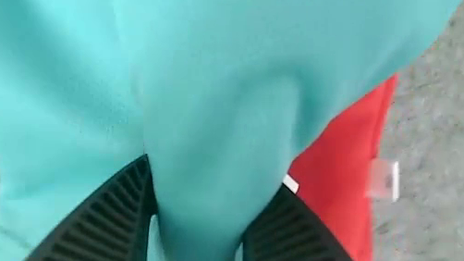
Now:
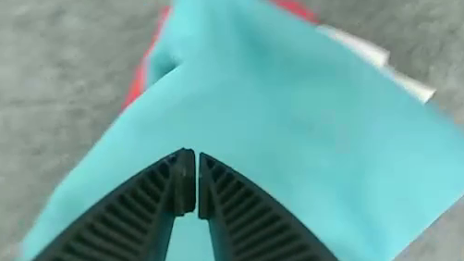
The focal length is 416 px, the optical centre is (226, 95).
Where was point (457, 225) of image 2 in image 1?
out of view
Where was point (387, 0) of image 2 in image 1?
out of view
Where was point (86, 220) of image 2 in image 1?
on the gripper
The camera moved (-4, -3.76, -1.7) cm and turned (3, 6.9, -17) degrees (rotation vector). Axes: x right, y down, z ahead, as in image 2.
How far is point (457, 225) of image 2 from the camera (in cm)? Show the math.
In image 1: out of view, so can't triangulate
Depth: about 28.8 cm
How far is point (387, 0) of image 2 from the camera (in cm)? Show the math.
In image 1: out of view, so can't triangulate
Depth: about 24.8 cm
